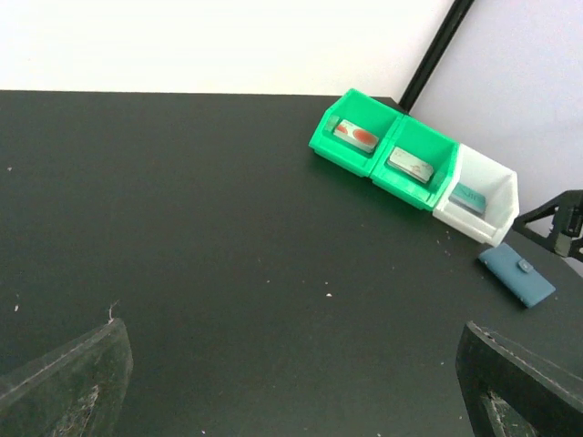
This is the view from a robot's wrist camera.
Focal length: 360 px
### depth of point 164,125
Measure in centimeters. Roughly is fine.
59 centimeters

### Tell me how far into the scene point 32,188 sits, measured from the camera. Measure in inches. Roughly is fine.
17 inches

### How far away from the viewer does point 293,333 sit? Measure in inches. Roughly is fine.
16 inches

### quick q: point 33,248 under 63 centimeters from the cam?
yes

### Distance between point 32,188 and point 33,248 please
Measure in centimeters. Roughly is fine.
10 centimeters

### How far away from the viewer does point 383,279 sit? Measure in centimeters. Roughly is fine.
50 centimeters

